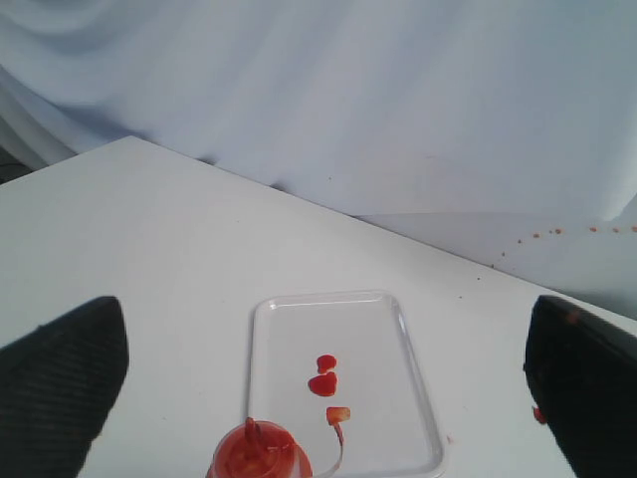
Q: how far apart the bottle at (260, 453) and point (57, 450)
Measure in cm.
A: approx 22.7 cm
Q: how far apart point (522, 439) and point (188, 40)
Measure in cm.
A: approx 79.0 cm
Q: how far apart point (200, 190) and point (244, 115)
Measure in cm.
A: approx 16.8 cm
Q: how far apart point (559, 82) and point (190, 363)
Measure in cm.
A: approx 52.5 cm
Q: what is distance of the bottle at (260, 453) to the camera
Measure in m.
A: Depth: 0.298 m.
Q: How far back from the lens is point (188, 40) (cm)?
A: That's 87.8 cm.
